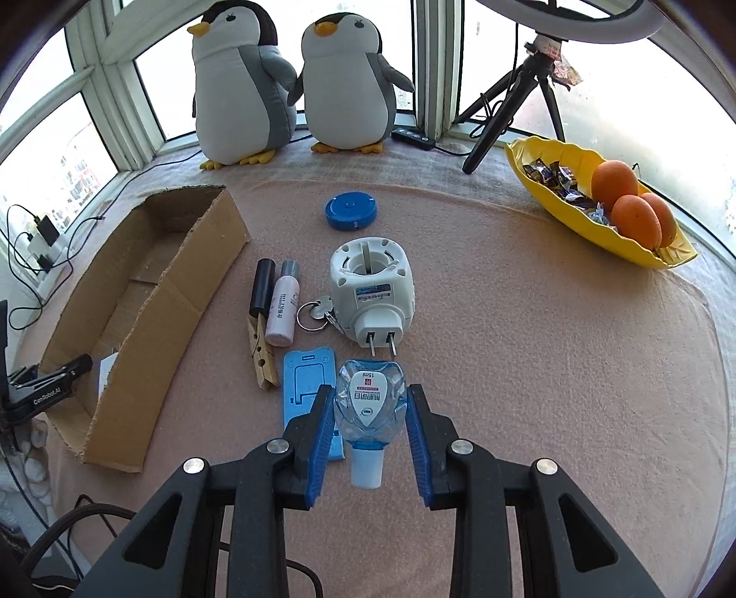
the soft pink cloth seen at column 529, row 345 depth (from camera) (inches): 7.4
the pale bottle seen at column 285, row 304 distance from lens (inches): 7.8
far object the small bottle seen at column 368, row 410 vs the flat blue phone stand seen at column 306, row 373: flat blue phone stand
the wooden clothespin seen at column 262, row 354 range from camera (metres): 0.186
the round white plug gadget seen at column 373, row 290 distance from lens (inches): 6.4
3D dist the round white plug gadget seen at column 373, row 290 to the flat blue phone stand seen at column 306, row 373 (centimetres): 7.2
